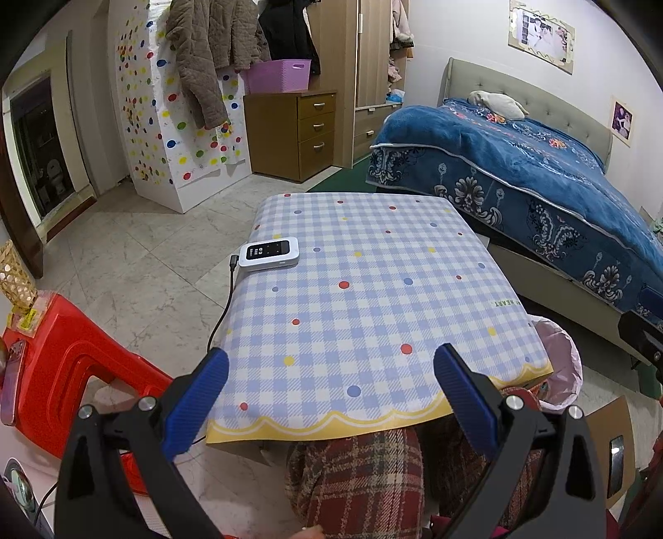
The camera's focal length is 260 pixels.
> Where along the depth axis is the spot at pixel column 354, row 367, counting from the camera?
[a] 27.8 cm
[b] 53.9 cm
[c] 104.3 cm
[a]
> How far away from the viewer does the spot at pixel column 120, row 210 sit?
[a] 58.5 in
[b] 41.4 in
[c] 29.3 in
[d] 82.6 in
[a]
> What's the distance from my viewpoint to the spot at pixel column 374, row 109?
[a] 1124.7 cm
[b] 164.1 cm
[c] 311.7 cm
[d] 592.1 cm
[b]
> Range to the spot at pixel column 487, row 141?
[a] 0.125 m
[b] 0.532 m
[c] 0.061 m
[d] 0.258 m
[b]
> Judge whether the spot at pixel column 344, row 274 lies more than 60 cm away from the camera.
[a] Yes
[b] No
[b]
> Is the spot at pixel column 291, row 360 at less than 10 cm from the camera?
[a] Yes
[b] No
[b]
